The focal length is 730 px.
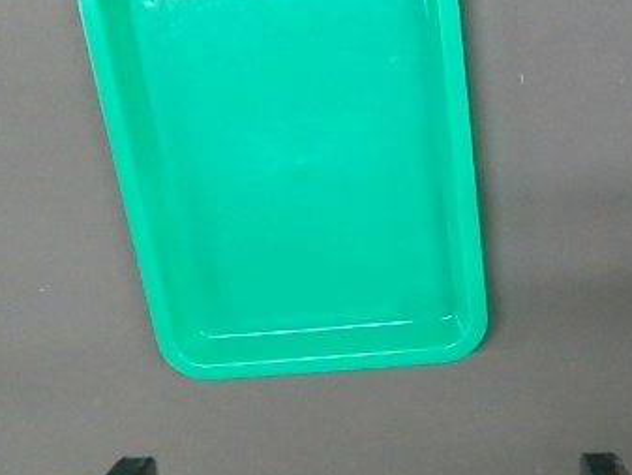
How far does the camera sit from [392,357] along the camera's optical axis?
0.57 meters

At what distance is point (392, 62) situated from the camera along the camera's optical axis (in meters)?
0.53

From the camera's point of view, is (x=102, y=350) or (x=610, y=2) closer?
(x=610, y=2)

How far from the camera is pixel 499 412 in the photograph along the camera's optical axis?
0.60 meters

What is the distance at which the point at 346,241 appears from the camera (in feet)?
1.90

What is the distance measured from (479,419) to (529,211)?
0.19 meters

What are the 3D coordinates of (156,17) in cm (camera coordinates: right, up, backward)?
(-11.6, 16.2, -55.4)

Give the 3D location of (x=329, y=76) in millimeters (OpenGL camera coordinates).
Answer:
(11, 120, -542)

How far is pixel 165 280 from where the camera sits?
59.6cm

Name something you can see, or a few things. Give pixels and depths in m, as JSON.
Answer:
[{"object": "green tray", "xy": [122, 147], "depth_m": 0.564}]

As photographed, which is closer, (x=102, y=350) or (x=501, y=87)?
(x=501, y=87)

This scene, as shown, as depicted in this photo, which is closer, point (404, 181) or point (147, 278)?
point (404, 181)

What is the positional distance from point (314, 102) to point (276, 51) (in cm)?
4.6

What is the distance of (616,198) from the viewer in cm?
52.9

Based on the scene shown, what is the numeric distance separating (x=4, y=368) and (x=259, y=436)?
23.0cm

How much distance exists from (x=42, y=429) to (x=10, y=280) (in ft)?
0.46

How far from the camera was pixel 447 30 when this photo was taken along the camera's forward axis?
0.49 meters

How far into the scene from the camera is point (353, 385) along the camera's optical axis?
61.8 cm
